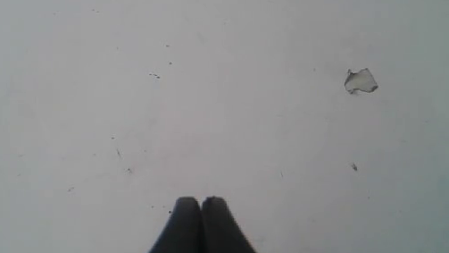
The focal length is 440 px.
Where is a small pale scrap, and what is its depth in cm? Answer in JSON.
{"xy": [361, 80], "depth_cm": 28.7}
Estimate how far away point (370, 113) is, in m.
0.27
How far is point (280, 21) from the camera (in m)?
0.34
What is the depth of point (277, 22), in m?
0.33
